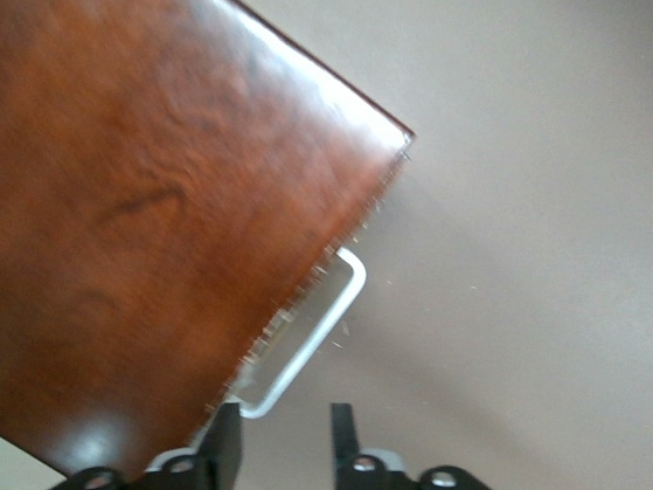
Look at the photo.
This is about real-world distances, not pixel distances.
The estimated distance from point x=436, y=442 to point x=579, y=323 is 21.9 cm.
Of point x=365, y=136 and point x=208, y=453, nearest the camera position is point x=208, y=453.
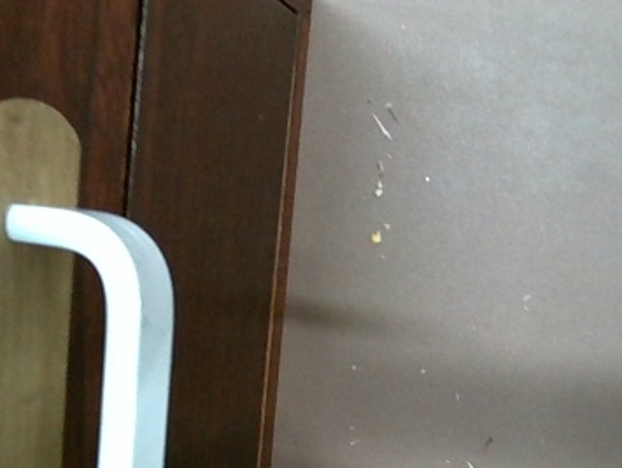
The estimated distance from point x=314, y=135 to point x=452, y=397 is 11.9 cm.
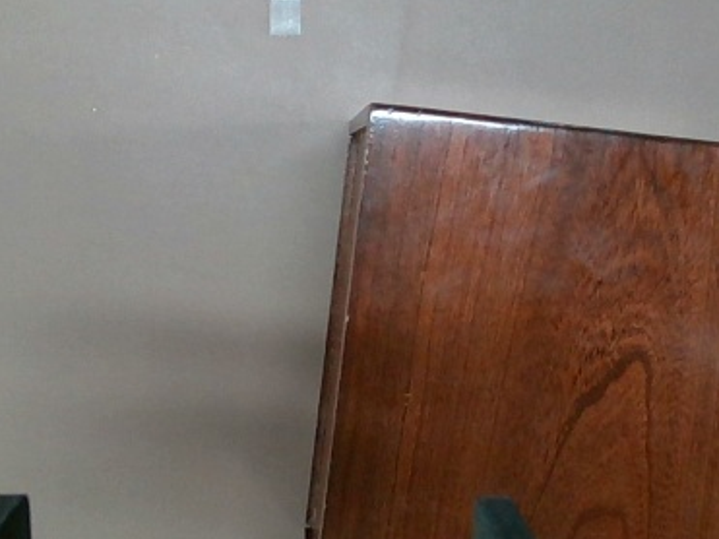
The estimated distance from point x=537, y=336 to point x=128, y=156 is 34.9 cm.
